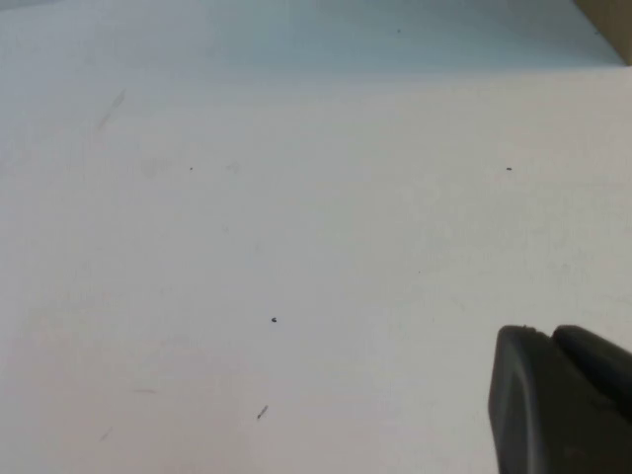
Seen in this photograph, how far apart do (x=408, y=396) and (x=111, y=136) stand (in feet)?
1.092

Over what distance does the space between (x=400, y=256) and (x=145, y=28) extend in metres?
0.453

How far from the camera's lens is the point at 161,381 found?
0.947 ft

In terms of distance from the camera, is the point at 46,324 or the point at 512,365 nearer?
the point at 512,365

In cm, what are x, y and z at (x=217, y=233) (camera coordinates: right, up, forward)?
(-6.1, 0.6, 36.5)

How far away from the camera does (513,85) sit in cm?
43.3

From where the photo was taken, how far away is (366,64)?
1.627 ft

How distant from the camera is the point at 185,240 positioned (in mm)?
366

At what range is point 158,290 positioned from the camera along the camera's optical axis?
33.6cm

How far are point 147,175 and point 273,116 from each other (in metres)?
0.104

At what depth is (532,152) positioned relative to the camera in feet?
1.219

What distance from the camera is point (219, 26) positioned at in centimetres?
61.0

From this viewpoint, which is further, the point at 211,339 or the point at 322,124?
the point at 322,124

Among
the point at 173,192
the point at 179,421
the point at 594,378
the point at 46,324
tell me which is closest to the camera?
the point at 594,378

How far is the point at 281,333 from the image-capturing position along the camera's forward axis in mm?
298

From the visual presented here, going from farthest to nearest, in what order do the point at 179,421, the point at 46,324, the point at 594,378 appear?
the point at 46,324, the point at 179,421, the point at 594,378

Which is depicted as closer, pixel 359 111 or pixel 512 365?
pixel 512 365

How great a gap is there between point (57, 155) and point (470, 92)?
0.316m

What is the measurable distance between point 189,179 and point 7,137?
0.198 metres

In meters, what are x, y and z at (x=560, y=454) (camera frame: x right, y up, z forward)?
(0.030, -0.027, 0.076)

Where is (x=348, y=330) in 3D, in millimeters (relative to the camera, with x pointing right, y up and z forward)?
(15, -43, 293)

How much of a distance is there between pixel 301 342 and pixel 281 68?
30.0 cm

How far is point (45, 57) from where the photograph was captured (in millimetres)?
624
